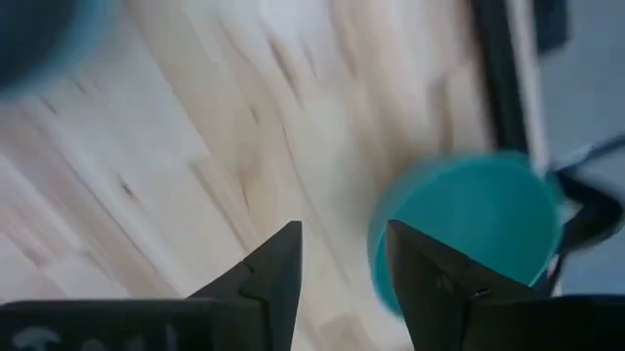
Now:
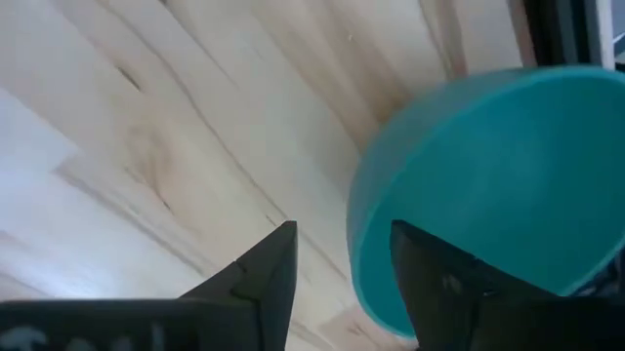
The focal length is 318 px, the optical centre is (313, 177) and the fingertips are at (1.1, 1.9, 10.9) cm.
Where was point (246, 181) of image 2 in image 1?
[304, 200]
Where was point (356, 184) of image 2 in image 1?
[374, 216]
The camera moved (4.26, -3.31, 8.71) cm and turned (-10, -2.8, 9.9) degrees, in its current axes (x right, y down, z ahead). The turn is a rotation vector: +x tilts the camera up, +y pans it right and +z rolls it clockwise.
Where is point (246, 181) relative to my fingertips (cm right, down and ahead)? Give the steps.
Same point in image 1: (304, 200)
Lens distortion: small
Corrected for the turn = (304, 200) rotated by (10, 2.8, -9.9) degrees = (319, 144)
Parallax in x = 319 − 246 = 73 px
Pixels from centre = 319 − 313 = 6 px
Depth = (focal length × move right − pixels from centre × move ahead) ÷ parallax = (318 × 4.26 − 6 × 8.71) ÷ 73 = (1354.68 − 52.26) ÷ 73 = 1302.42 ÷ 73 = 17.8 cm
Right of the camera = (x − centre x) × depth ÷ focal length = (246 − 313) × 17.8 ÷ 318 = -3.8 cm
Down from the camera = (y − centre y) × depth ÷ focal length = (181 − 177) × 17.8 ÷ 318 = 0.2 cm
Offset = (right, down, depth) − fingertips = (-3.8, 0.2, 17.8) − (1.1, 1.9, 10.9) = (-4.9, -1.7, 6.9) cm
Between the fingers? no
